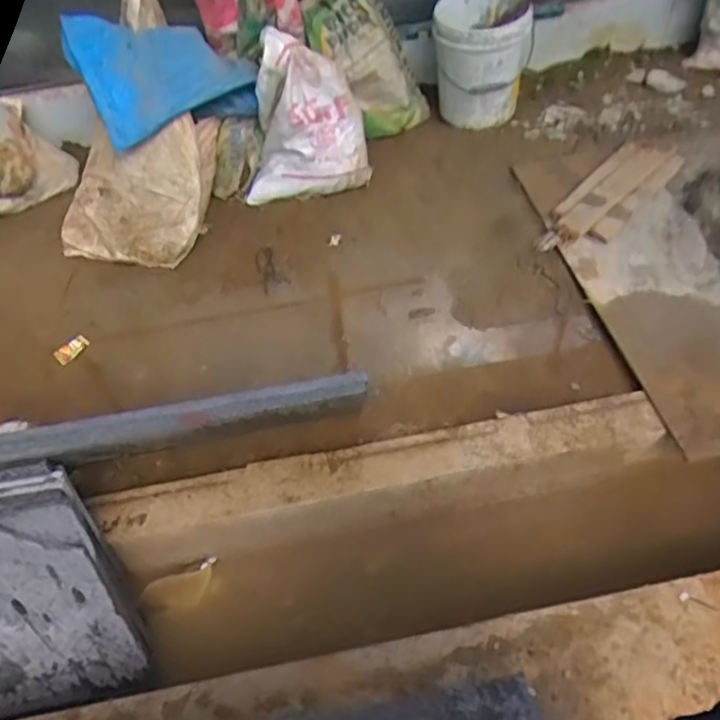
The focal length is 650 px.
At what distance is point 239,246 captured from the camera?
6.115ft

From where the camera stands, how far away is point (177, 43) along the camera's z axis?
1645 mm

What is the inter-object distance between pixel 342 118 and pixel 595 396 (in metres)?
0.98

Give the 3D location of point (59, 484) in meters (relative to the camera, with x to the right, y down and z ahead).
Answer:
(-0.511, 0.211, 1.093)

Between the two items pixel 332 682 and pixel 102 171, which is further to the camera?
pixel 102 171

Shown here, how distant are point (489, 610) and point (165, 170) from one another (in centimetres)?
145.1

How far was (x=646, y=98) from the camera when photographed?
2187mm

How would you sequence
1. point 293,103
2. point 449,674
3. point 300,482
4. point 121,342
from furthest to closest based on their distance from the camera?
point 121,342 > point 293,103 > point 300,482 > point 449,674

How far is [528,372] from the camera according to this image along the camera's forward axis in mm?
1500

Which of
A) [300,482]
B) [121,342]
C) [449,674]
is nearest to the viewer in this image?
[449,674]

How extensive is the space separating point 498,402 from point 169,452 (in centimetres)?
76.7

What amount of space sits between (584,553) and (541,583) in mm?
135

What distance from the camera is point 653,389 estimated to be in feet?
4.87

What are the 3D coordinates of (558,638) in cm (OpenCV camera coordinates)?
(37.8, 53.1, 125.6)

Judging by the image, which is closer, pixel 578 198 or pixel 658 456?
pixel 658 456

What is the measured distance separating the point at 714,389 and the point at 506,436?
46.8 centimetres

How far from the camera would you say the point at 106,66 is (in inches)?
63.83

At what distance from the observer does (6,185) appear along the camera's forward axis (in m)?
1.88

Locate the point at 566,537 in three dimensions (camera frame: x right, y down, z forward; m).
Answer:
(0.505, 0.434, 1.609)

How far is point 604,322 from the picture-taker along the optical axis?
1638 mm

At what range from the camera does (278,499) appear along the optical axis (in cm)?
136.4

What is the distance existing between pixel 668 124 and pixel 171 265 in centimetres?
166.5

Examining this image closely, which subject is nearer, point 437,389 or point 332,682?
point 332,682
